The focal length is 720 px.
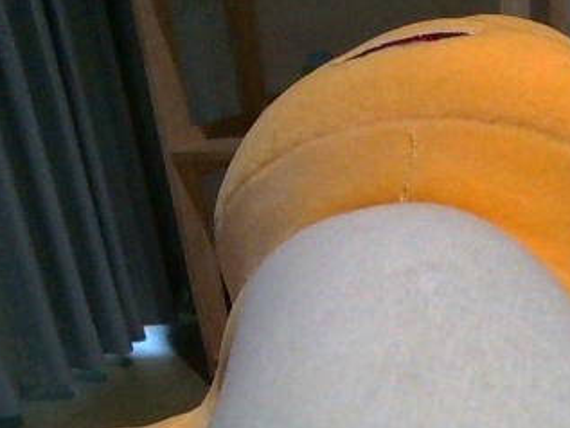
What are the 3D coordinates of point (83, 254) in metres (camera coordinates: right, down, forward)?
(-0.374, 0.079, 1.374)

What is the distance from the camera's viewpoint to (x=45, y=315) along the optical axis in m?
1.291

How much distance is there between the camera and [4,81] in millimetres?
1254

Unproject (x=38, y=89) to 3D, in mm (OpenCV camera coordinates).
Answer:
(-420, -211, 1297)

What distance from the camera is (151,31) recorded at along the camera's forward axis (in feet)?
3.701

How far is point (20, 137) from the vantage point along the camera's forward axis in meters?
1.272

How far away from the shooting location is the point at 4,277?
128.9cm

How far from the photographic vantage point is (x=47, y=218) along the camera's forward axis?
129.9cm

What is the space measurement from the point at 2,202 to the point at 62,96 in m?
0.214

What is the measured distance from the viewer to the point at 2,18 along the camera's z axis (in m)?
1.239

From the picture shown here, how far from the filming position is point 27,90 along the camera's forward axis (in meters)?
1.272

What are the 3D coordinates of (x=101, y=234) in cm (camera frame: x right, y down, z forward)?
(-34.7, 4.3, 140.4)

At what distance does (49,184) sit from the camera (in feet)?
4.256

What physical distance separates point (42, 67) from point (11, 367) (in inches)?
21.09
